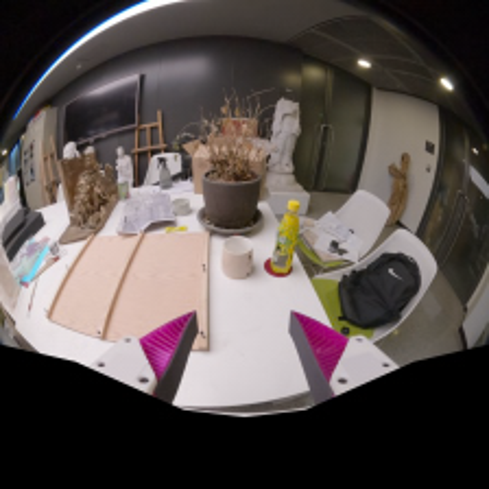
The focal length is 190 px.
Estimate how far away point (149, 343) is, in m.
0.097
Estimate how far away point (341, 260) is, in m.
1.056
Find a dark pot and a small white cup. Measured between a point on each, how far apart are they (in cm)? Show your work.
Dark pot: at (228, 204), depth ~ 66.3 cm
Small white cup: at (232, 269), depth ~ 53.4 cm
Difference in the image plane ~ 21.4 cm
Depth difference = 66.3 - 53.4 = 12.9 cm
Total distance = sqrt(difference in the image plane**2 + depth difference**2) = sqrt(21.4**2 + 12.9**2) = 25.0 cm
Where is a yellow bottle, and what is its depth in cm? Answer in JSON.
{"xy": [280, 263], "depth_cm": 54.9}
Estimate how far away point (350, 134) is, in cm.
278.9
